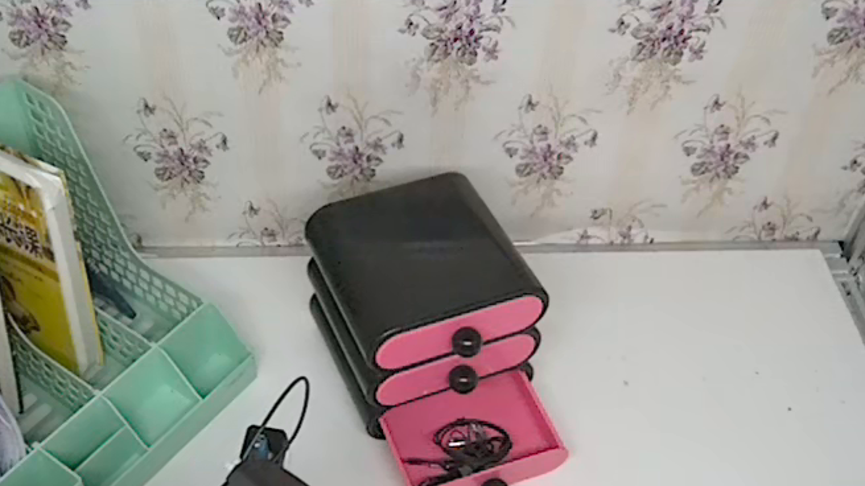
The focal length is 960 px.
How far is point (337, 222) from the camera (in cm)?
102.6
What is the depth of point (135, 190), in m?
1.209
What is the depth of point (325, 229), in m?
1.031
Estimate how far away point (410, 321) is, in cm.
93.2
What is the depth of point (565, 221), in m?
1.250
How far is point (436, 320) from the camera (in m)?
0.930
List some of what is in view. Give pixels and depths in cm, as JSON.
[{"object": "pink top drawer", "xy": [412, 349], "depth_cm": 92.9}, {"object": "black drawer cabinet", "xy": [387, 258], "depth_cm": 99.7}, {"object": "yellow book", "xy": [24, 208], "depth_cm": 92.2}]
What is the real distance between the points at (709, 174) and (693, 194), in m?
0.034
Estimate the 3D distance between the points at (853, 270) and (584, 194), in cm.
38.4
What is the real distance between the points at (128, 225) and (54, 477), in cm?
41.4
